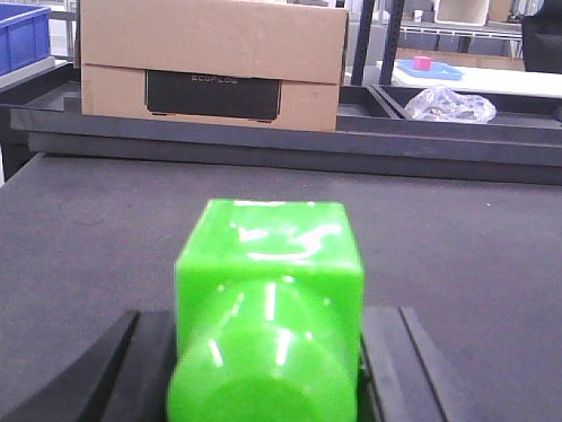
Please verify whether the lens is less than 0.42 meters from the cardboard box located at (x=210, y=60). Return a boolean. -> false
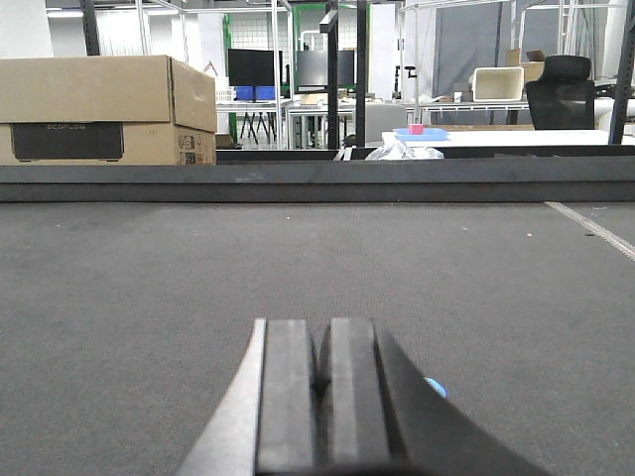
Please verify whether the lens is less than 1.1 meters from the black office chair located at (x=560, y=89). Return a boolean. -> false
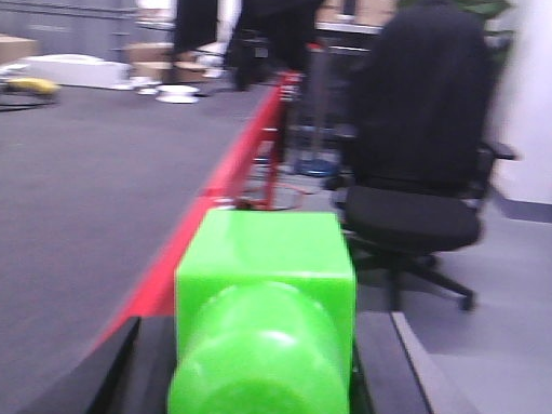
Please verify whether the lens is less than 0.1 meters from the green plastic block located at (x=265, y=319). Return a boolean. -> true
